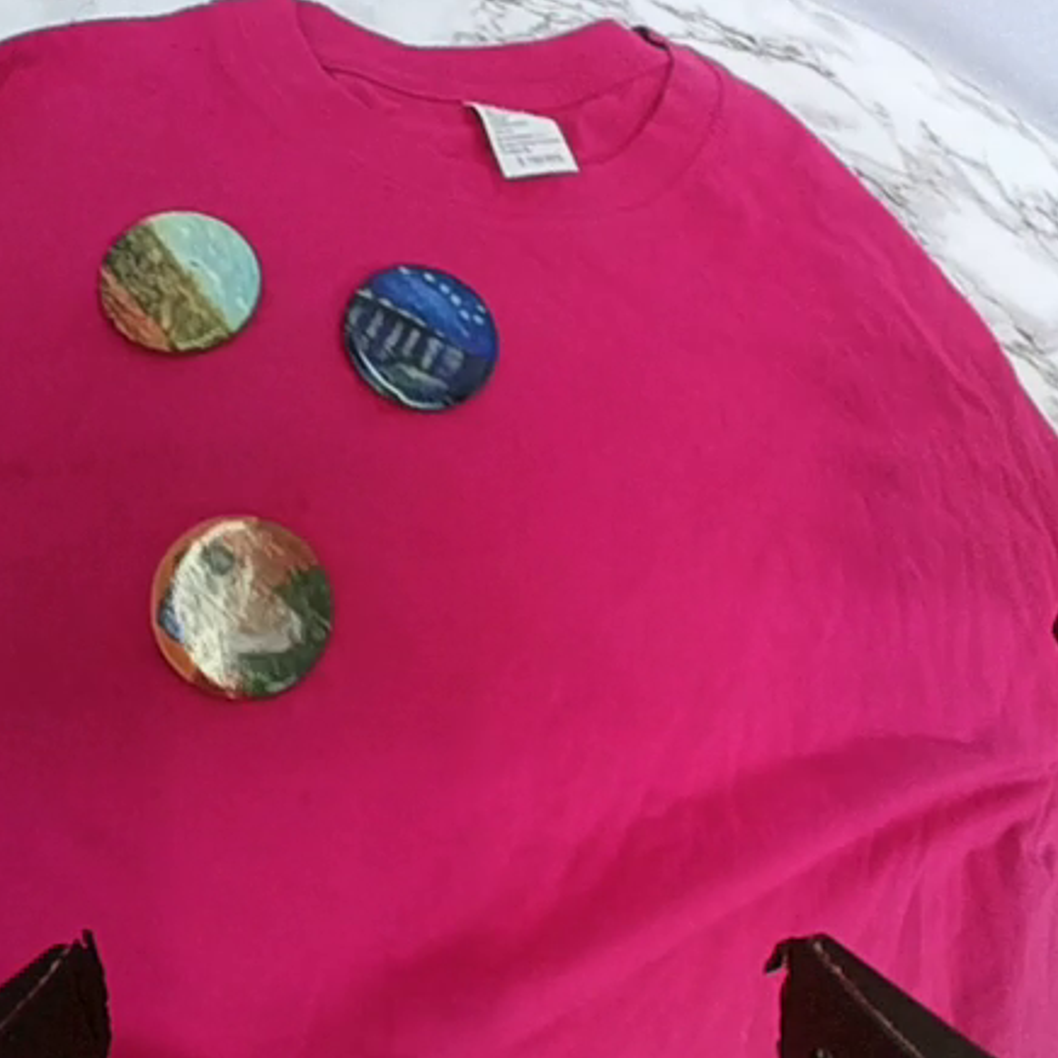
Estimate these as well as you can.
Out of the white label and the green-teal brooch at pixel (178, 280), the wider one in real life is the green-teal brooch.
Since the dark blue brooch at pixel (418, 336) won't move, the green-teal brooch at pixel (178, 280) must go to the right in the image to meet it.
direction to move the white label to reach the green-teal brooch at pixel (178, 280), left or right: left
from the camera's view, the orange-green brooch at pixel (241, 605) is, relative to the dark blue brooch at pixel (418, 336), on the left.
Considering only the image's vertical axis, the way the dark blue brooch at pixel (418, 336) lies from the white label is down.
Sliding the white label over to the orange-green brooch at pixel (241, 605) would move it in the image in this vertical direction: down.
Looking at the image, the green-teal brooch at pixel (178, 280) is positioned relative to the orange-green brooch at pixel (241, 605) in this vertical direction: up.
